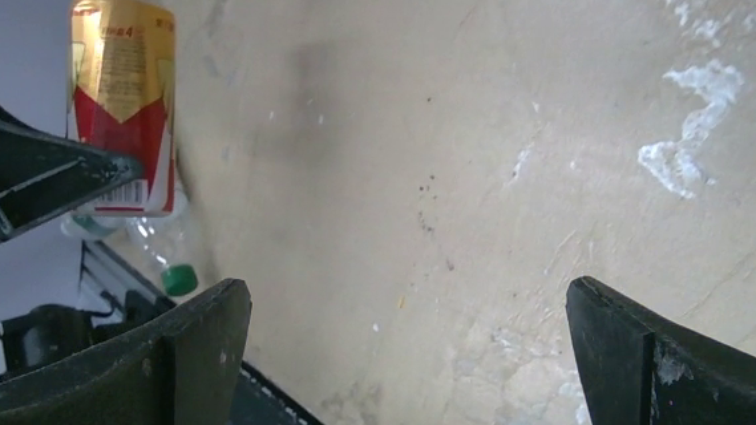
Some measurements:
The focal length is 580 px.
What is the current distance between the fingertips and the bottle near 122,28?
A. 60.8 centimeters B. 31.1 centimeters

B

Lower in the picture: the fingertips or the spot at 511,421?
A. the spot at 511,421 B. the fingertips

A

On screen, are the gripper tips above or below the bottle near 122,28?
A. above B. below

B

